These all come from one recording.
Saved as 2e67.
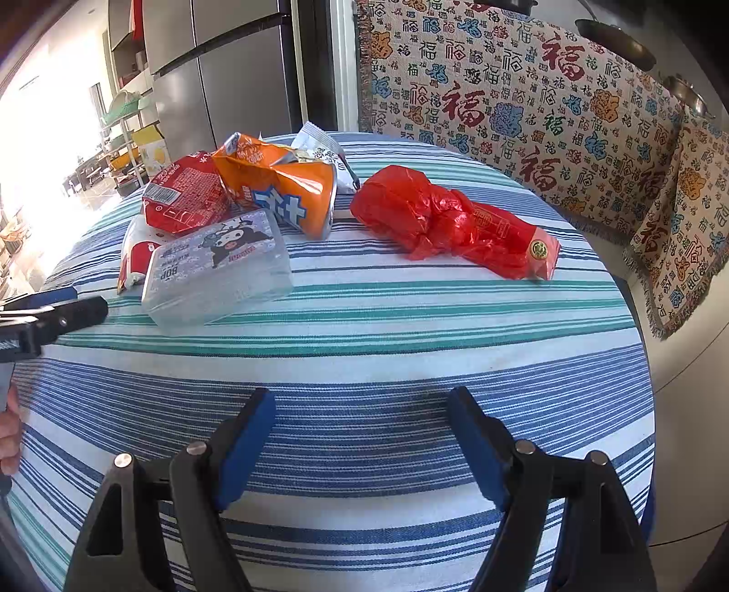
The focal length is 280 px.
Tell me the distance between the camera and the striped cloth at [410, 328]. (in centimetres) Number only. 14.2
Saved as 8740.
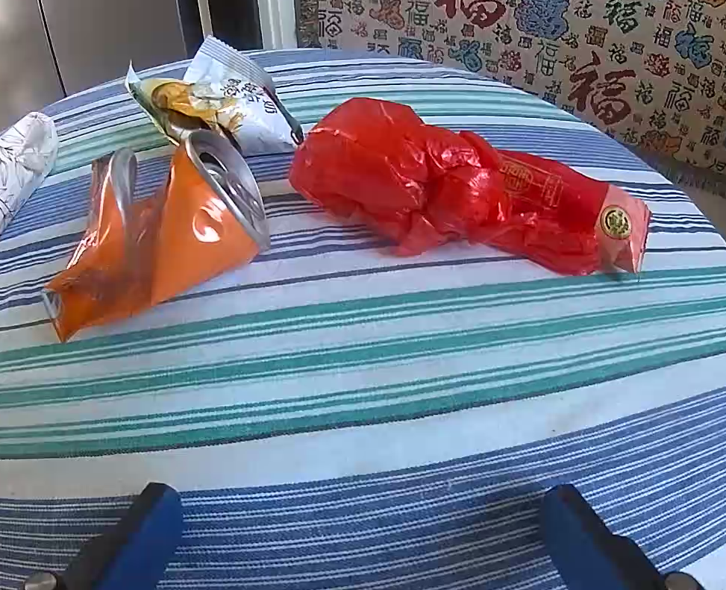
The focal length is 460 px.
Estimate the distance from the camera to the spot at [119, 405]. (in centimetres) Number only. 12.5
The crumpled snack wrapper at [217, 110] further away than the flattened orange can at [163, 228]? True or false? true
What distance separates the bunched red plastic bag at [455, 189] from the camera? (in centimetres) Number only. 15.3
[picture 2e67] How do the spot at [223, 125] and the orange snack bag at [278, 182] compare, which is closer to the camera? orange snack bag at [278, 182]
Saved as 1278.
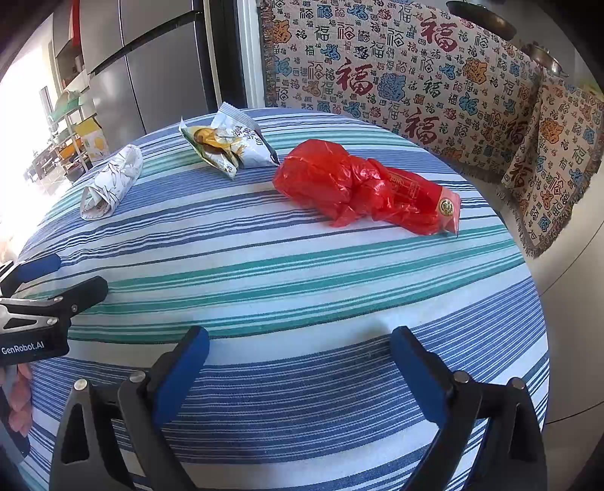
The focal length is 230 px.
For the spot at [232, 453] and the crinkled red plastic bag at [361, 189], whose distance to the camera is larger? crinkled red plastic bag at [361, 189]
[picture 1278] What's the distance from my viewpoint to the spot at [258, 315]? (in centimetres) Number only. 12.0
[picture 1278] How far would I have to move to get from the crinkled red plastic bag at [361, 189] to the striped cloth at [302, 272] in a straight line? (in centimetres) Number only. 6.4
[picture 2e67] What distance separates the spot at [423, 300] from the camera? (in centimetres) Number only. 15.4
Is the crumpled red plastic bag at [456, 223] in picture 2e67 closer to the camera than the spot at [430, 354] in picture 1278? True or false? false
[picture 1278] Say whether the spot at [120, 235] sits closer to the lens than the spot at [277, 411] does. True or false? false
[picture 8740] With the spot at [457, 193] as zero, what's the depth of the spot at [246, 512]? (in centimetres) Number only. -4.9
